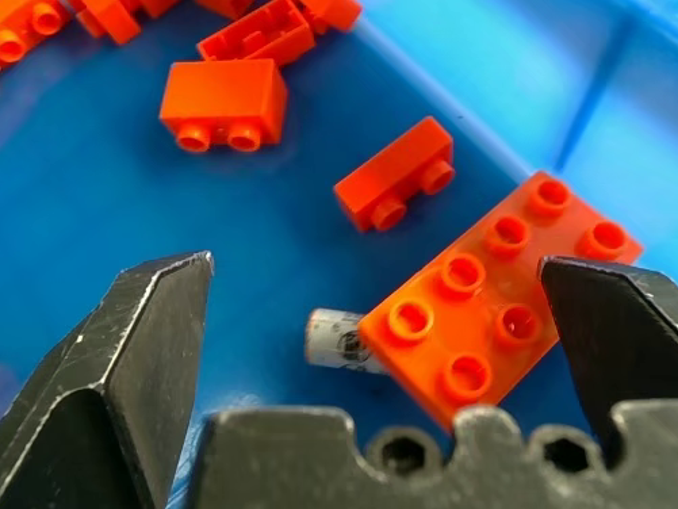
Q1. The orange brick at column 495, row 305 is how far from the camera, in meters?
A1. Around 0.11 meters

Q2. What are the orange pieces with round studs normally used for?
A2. Building toy models

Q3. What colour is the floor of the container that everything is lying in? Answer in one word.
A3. Blue

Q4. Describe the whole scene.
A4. Several orange toy building bricks lie scattered in a blue plastic container. A small whitish cylinder with dark markings sticks out from under the biggest brick at the right. The dark, worn metal jaws of a gripper reach in from the bottom and sides of the view.

